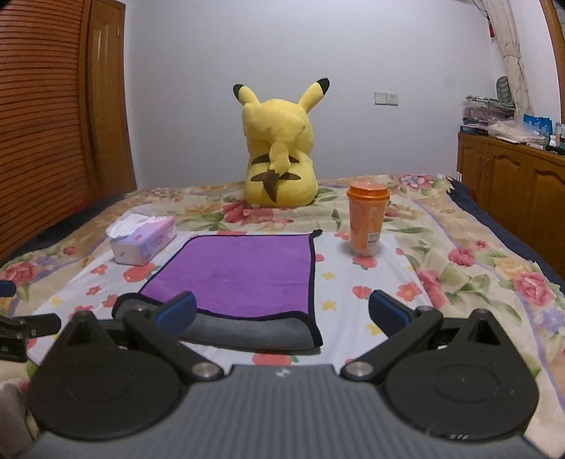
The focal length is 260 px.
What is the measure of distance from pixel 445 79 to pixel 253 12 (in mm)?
1473

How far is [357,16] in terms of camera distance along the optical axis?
1.32 m

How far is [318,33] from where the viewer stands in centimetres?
140.6

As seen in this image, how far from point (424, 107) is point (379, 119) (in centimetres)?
37.4

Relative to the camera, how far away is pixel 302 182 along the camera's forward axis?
32.03 inches

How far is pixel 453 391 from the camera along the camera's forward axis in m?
0.04

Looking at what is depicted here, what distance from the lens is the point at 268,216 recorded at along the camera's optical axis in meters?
0.78

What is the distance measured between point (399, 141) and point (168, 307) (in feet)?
6.26

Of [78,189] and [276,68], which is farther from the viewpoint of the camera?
[276,68]

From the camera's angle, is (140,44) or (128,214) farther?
(140,44)

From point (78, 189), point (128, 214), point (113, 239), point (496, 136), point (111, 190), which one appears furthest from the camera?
point (496, 136)

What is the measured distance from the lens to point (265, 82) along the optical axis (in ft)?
5.21

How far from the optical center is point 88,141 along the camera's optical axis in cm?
82.3

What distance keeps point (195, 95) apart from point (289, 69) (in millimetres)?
700

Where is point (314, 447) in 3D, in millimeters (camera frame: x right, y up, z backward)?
(5, -37, -33)

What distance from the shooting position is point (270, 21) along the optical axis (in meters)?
1.39

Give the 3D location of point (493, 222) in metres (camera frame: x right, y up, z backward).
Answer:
(0.674, 0.027, -0.644)

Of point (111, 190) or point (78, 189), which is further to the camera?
point (111, 190)

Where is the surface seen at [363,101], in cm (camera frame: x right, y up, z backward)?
(54.4, 89.0, -157.7)

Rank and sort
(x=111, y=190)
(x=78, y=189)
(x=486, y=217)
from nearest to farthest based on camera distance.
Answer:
(x=486, y=217) < (x=78, y=189) < (x=111, y=190)

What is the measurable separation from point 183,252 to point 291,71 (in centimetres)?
153.5

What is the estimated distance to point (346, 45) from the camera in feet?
4.68

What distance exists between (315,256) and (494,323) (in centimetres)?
44.9
